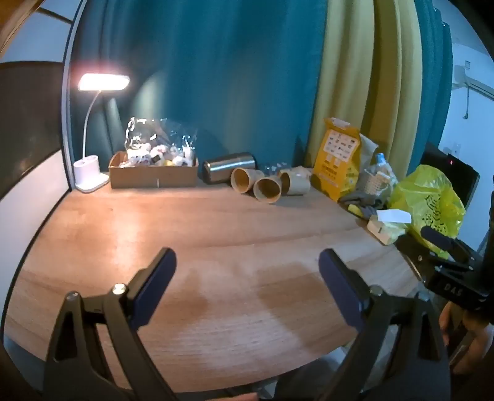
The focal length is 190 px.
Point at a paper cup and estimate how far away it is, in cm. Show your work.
Pixel: (268, 187)
Opposite edges: (253, 189), (281, 189)
Span in pixels = 281 - 253 = 28 px
Real span: about 7.6 cm
Distance = focal length * real span / span in pixels = 190 * 7.6 / 28 = 51.6 cm
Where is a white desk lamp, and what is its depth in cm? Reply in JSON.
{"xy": [90, 179], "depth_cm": 40.4}
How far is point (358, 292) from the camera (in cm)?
6.9
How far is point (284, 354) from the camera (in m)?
0.18
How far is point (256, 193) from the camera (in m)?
0.53
